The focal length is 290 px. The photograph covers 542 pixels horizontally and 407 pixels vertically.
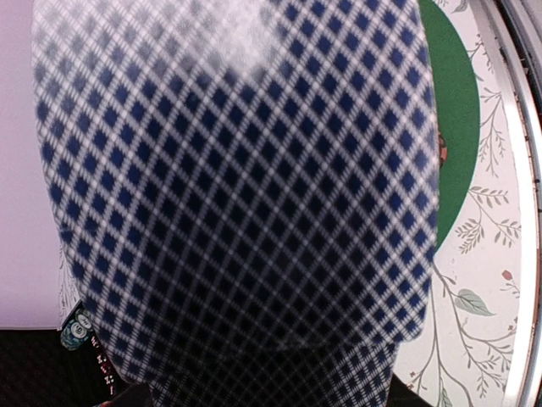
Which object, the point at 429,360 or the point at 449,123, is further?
the point at 449,123

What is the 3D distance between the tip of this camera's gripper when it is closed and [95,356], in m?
0.408

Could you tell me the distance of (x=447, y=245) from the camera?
176mm

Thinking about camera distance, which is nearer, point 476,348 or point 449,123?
point 476,348

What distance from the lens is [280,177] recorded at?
47 millimetres

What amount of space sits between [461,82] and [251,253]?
0.230 metres

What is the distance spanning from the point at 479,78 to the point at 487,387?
0.779 ft

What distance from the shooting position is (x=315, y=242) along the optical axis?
0.167ft

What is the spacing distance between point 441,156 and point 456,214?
0.139 feet

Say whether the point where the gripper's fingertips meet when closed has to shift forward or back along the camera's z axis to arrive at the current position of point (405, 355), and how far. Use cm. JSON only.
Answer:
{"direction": "forward", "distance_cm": 8.0}

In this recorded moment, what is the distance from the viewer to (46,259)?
46.0 centimetres

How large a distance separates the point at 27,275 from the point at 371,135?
25.18 inches

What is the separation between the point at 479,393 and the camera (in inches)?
5.40

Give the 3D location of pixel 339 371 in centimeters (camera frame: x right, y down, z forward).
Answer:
(1.5, 3.7, 5.3)

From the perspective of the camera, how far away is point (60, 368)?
1.121ft

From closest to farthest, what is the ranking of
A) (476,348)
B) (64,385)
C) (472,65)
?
(476,348)
(472,65)
(64,385)

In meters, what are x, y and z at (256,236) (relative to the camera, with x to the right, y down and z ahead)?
(-0.002, 0.006, 0.051)

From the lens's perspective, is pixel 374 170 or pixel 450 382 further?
pixel 450 382

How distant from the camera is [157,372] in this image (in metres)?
0.053

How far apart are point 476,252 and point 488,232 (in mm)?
16

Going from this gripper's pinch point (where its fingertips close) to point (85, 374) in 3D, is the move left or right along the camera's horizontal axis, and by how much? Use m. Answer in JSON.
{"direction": "left", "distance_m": 0.299}

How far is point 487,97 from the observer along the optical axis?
172 millimetres

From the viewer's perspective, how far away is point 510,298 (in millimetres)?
144

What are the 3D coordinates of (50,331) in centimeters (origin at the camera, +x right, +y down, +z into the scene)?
(-38.0, 23.0, 36.7)

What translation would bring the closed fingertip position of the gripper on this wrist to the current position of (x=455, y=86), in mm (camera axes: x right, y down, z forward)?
(149, -142, 92)

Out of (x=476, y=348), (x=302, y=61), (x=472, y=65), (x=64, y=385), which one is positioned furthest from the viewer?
(x=64, y=385)

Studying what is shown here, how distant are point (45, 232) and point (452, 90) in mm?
680
